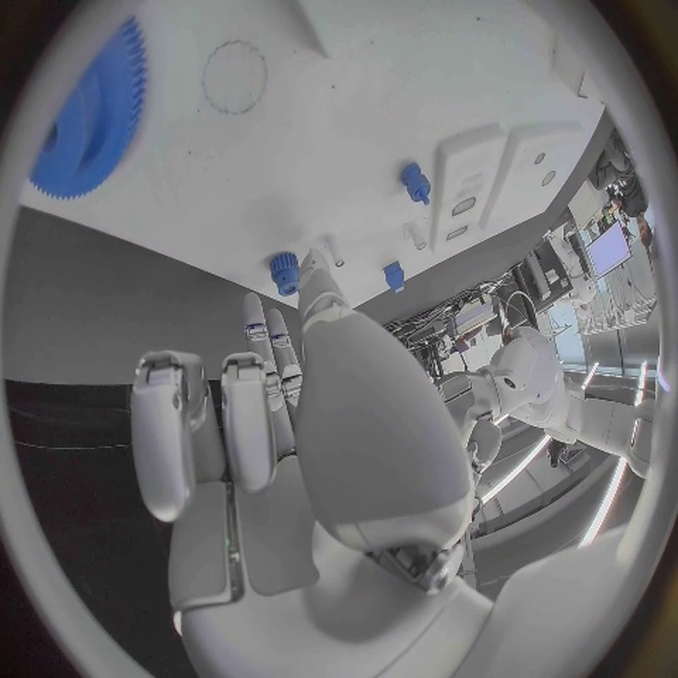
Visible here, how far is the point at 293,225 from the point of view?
0.113m

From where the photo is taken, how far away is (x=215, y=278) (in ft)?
0.419

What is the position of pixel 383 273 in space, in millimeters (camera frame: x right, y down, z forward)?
(60, -63, 216)

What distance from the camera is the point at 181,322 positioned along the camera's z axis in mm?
158

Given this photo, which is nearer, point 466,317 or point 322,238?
point 322,238

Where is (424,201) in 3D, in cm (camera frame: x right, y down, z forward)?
(5.5, -6.7, 9.5)

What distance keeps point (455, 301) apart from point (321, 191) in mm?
566

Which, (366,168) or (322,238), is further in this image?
(322,238)

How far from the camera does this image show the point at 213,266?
0.115 metres

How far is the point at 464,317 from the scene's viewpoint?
0.736 m

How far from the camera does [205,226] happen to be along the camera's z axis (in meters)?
0.086

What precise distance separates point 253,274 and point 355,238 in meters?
0.085

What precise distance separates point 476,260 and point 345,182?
319 millimetres

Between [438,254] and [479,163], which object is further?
[438,254]

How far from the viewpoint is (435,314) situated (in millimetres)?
521

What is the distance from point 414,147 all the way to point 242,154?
0.300 ft

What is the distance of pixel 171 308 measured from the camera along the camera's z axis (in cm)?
13.5
